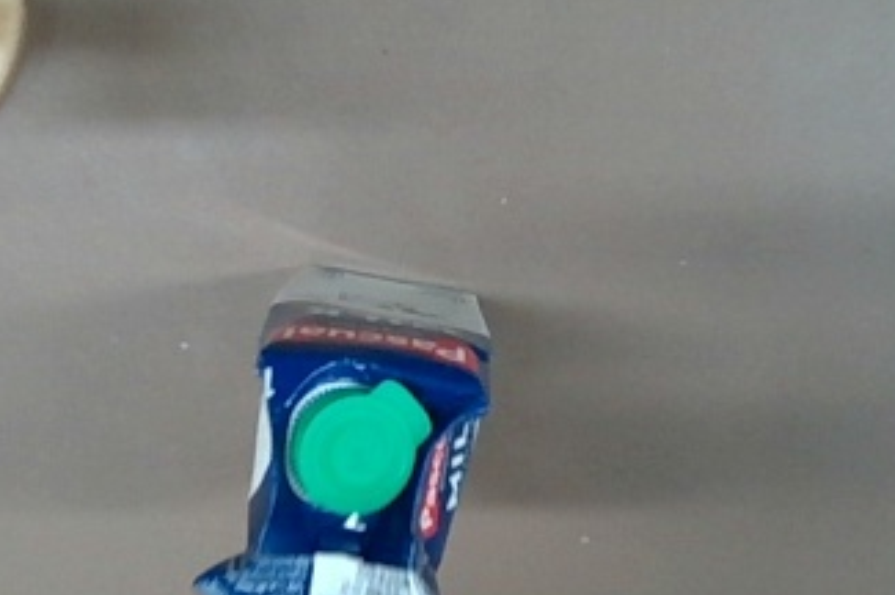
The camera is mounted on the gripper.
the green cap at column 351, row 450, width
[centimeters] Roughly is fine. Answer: 3
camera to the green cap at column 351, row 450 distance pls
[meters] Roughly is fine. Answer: 0.26
